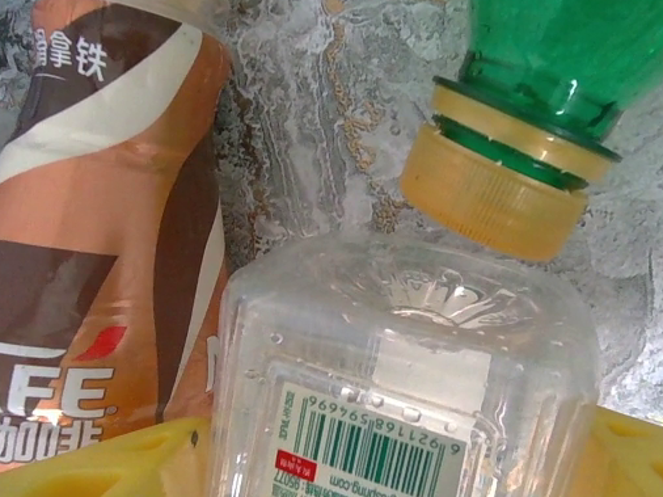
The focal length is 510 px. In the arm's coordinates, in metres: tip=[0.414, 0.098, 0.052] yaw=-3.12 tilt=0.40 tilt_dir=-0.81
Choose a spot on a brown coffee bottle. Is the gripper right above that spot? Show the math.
Brown coffee bottle: at (88, 217)
Spot straight below the gripper: (383, 437)
Error right in the image ≈ -0.051 m
Error up in the image ≈ 0.042 m
Image right, in the arm's axes = (cos(yaw), sin(yaw)) = (cos(-3.12), sin(-3.12)) = (-1.000, -0.022)
Image up, in the arm's axes = (-sin(yaw), cos(yaw)) = (0.022, -1.000)
Move = error right * image right + error up * image up = -0.051 * (-1.000, -0.022) + 0.042 * (0.022, -1.000) = (0.052, -0.041) m
Target = tip + move = (0.414, 0.098) + (0.052, -0.041) = (0.466, 0.057) m
Length of the move = sqrt(0.052^2 + (-0.041)^2) = 0.066 m
Lined up (within 0.02 m)? 0.066 >= 0.02, so no
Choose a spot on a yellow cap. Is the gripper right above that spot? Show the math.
Yellow cap: at (502, 190)
Spot straight below the gripper: (383, 437)
Error right in the image ≈ 0.021 m
Error up in the image ≈ 0.046 m
Image right, in the arm's axes = (cos(yaw), sin(yaw)) = (cos(-3.12), sin(-3.12)) = (-1.000, -0.022)
Image up, in the arm's axes = (-sin(yaw), cos(yaw)) = (0.022, -1.000)
Move = error right * image right + error up * image up = 0.021 * (-1.000, -0.022) + 0.046 * (0.022, -1.000) = (-0.020, -0.046) m
Target = tip + move = (0.414, 0.098) + (-0.020, -0.046) = (0.394, 0.052) m
Length of the move = sqrt((-0.020)^2 + (-0.046)^2) = 0.050 m
Lined up (within 0.02 m)? 0.050 >= 0.02, so no
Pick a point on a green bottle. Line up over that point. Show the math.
Green bottle: at (612, 7)
Spot straight below the gripper: (383, 437)
Error right in the image ≈ 0.035 m
Error up in the image ≈ 0.068 m
Image right, in the arm's axes = (cos(yaw), sin(yaw)) = (cos(-3.12), sin(-3.12)) = (-1.000, -0.022)
Image up, in the arm's axes = (-sin(yaw), cos(yaw)) = (0.022, -1.000)
Move = error right * image right + error up * image up = 0.035 * (-1.000, -0.022) + 0.068 * (0.022, -1.000) = (-0.034, -0.069) m
Target = tip + move = (0.414, 0.098) + (-0.034, -0.069) = (0.380, 0.029) m
Length of the move = sqrt((-0.034)^2 + (-0.069)^2) = 0.077 m
Already lined up (within 0.02 m)? 0.077 >= 0.02, so no
